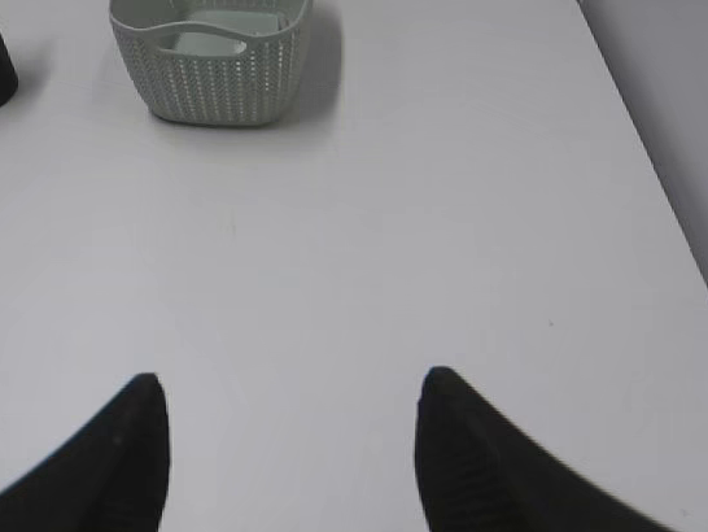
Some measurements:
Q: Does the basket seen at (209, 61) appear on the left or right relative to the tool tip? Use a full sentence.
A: With respect to the fingers, the basket seen at (209, 61) is located on the left.
